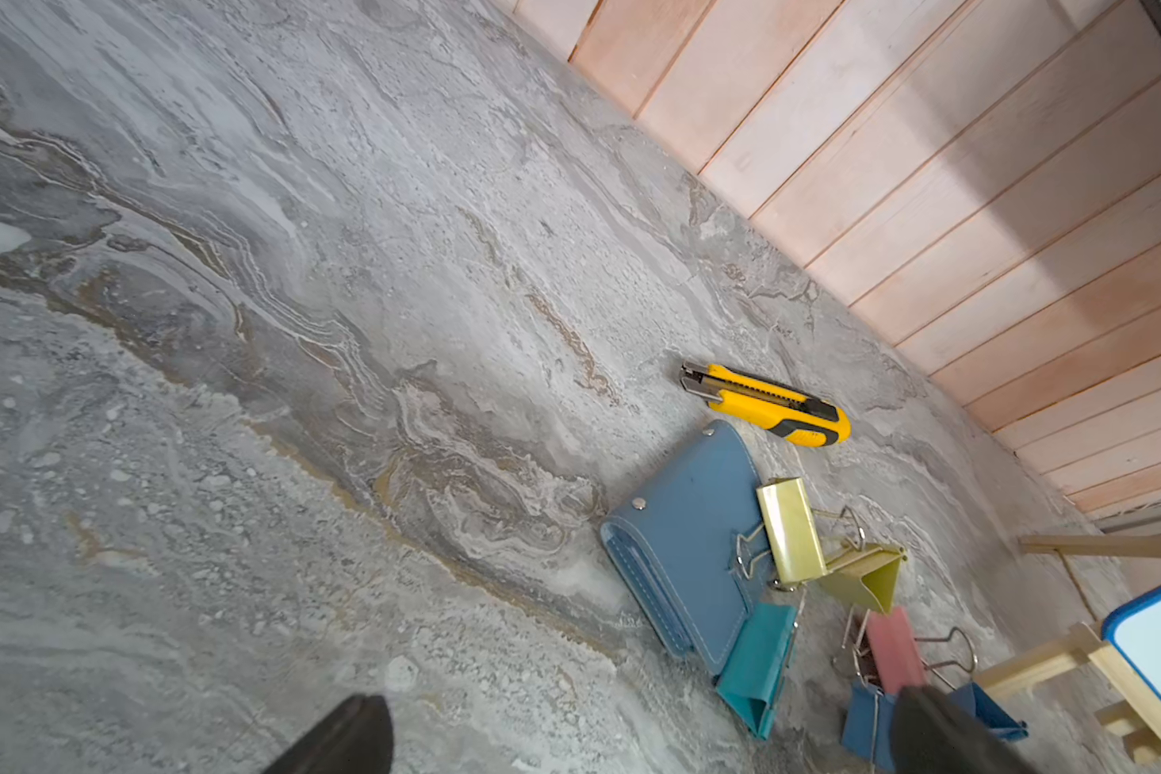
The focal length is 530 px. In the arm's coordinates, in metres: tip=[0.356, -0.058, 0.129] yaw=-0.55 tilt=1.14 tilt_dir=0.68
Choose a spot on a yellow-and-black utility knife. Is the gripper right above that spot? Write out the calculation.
Yellow-and-black utility knife: at (758, 400)
Spot straight below the gripper: (436, 735)
Gap right in the picture ≈ 0.156 m
Gap up in the picture ≈ 0.168 m
Picture right, in the arm's axes = (cos(yaw), sin(yaw)) = (cos(-0.55), sin(-0.55)) = (0.853, -0.523)
Picture up, in the arm's axes = (-sin(yaw), cos(yaw)) = (0.523, 0.853)
Move = gap right · picture right + gap up · picture up = 0.156 · (0.853, -0.523) + 0.168 · (0.523, 0.853) = (0.221, 0.062) m
New position = tip + move = (0.356, -0.058) + (0.221, 0.062) = (0.577, 0.004) m
Distance to move = √(0.221² + 0.062²) = 0.230 m
Lined up (within 0.02 m)? 0.230 ≥ 0.02, so no
